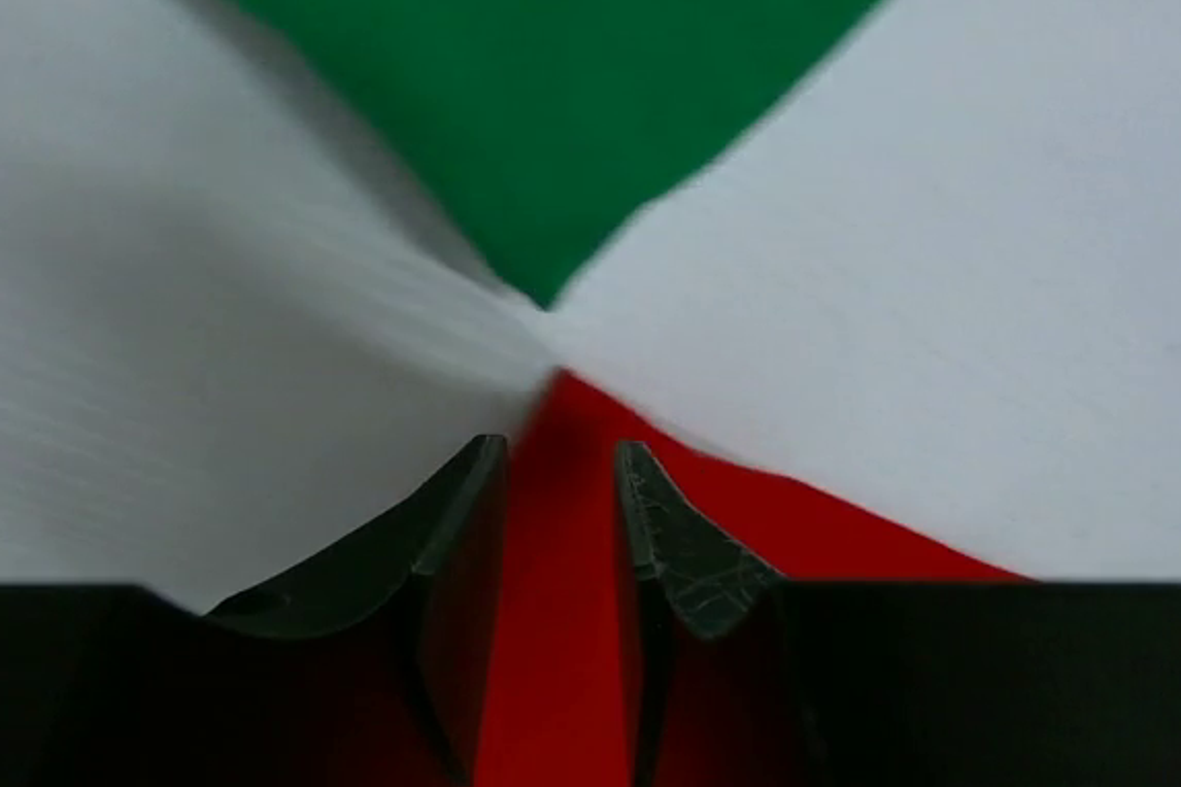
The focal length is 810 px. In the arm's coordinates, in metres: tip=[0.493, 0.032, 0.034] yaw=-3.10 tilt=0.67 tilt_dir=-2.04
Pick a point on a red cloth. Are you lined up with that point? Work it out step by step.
Red cloth: pixel (553, 775)
Spot straight below the gripper: (524, 416)
Gap right in the image ≈ 0.005 m
Gap up in the image ≈ -0.098 m
Image right, in the arm's axes = (cos(yaw), sin(yaw)) = (cos(-3.10), sin(-3.10)) = (-0.999, -0.042)
Image up, in the arm's axes = (-sin(yaw), cos(yaw)) = (0.042, -0.999)
Move = gap right · image right + gap up · image up = 0.005 · (-0.999, -0.042) + (-0.098) · (0.042, -0.999) = (-0.009, 0.098) m
Target = tip + move = (0.493, 0.032) + (-0.009, 0.098) = (0.484, 0.130) m
Distance to move = √((-0.009)² + 0.098²) = 0.098 m
Lined up (within 0.02 m)? 0.098 ≥ 0.02, so no
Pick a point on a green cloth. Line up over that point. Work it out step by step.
Green cloth: pixel (557, 33)
Spot straight below the gripper: (524, 416)
Gap right in the image ≈ 0.001 m
Gap up in the image ≈ 0.073 m
Image right, in the arm's axes = (cos(yaw), sin(yaw)) = (cos(-3.10), sin(-3.10)) = (-0.999, -0.042)
Image up, in the arm's axes = (-sin(yaw), cos(yaw)) = (0.042, -0.999)
Move = gap right · image right + gap up · image up = 0.001 · (-0.999, -0.042) + 0.073 · (0.042, -0.999) = (0.002, -0.073) m
Target = tip + move = (0.493, 0.032) + (0.002, -0.073) = (0.495, -0.041) m
Distance to move = √(0.002² + (-0.073)²) = 0.073 m
Lined up before moving (within 0.02 m)? 0.073 ≥ 0.02, so no
